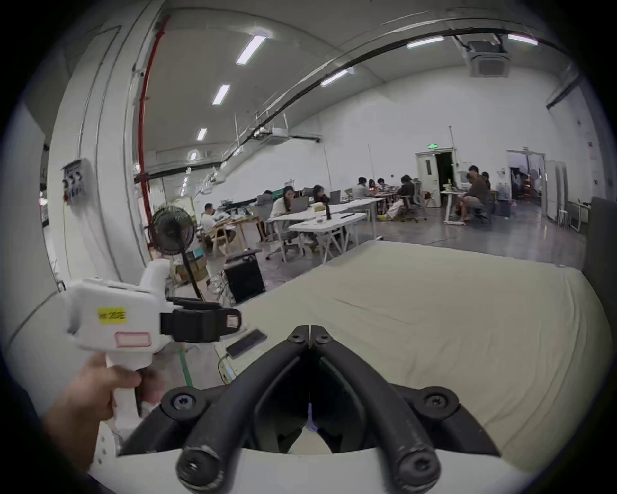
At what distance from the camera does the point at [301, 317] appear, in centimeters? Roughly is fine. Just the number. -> 72
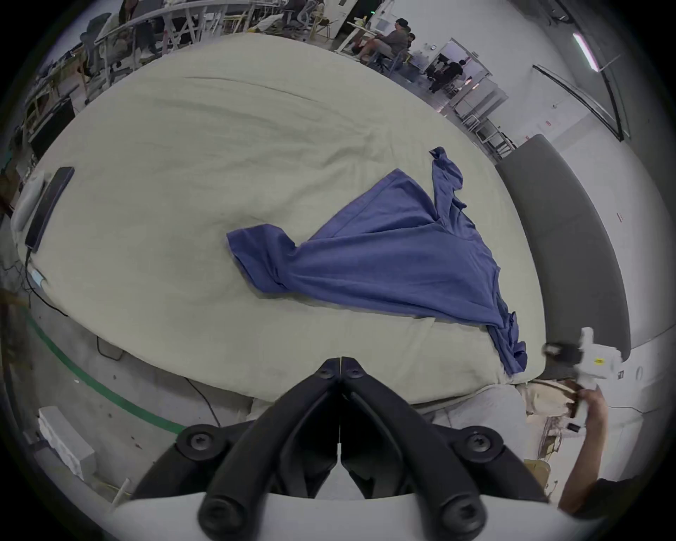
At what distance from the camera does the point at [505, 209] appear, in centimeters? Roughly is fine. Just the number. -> 74
